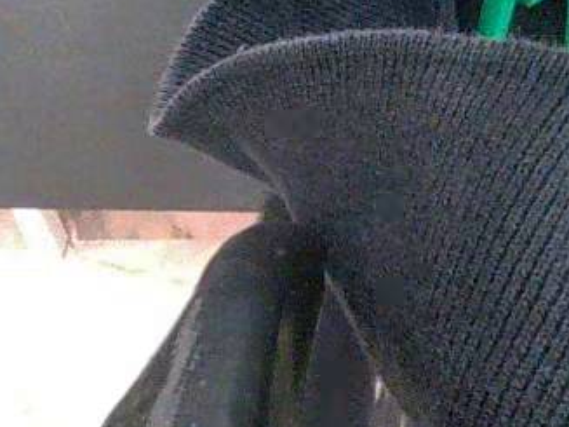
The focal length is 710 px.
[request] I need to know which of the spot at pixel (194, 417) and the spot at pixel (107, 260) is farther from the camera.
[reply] the spot at pixel (107, 260)
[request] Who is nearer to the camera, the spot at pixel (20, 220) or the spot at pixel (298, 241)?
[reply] the spot at pixel (298, 241)
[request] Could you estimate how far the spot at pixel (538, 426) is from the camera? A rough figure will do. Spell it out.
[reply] fifty-six millimetres
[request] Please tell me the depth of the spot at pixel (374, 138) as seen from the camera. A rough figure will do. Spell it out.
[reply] seventy-three millimetres
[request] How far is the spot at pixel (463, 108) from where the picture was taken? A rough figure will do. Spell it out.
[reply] sixty-four millimetres
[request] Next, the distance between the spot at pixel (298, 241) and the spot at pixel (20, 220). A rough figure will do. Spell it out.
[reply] one thousand fourteen millimetres
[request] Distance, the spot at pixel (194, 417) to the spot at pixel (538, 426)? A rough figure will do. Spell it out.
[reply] twenty-nine millimetres
